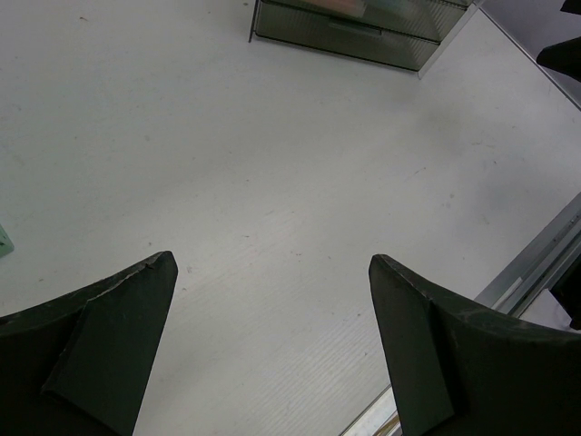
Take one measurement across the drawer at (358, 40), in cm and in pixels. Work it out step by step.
Actual span ≈ 23.6 cm
Opposite edges: (257, 17), (429, 57)
Span in the image = √((429 - 257)² + (57 - 17)²) = 177 px
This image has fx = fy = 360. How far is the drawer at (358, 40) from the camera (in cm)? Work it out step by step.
Depth = focal length × actual span / span in the image = 360 × 23.6 / 177 = 48.0 cm
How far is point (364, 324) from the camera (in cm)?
36.0
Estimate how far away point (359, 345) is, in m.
0.351
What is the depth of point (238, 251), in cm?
35.8
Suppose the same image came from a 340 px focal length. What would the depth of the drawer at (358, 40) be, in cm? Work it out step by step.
Depth = focal length × actual span / span in the image = 340 × 23.6 / 177 = 45.3 cm
